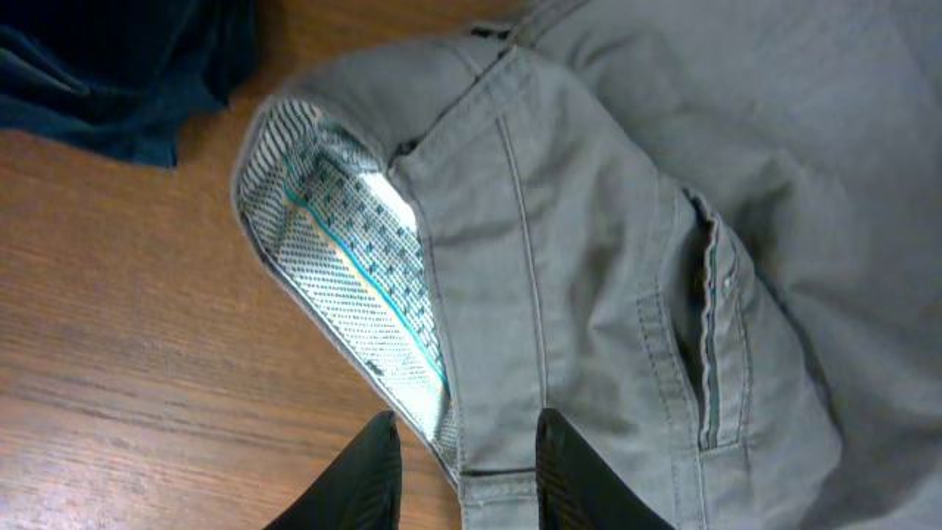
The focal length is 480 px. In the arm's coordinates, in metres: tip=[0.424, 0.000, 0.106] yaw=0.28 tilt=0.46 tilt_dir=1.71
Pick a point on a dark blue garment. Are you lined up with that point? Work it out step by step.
Dark blue garment: pixel (115, 65)
Spot straight below the gripper: (455, 359)
Offset right in the picture ≈ -0.120 m
Offset up in the picture ≈ 0.103 m
Picture right, in the arm's axes = (cos(yaw), sin(yaw)) = (cos(0.28), sin(0.28)) = (0.961, 0.276)
Picture up, in the arm's axes = (-sin(yaw), cos(yaw)) = (-0.276, 0.961)
Move = offset right × picture right + offset up × picture up = -0.120 × (0.961, 0.276) + 0.103 × (-0.276, 0.961) = (-0.144, 0.066) m
Target = tip + move = (0.424, 0.000) + (-0.144, 0.066) = (0.280, 0.066) m
Length of the move = √((-0.144)² + 0.066²) = 0.158 m
Lined up (within 0.02 m)? 0.158 ≥ 0.02, so no
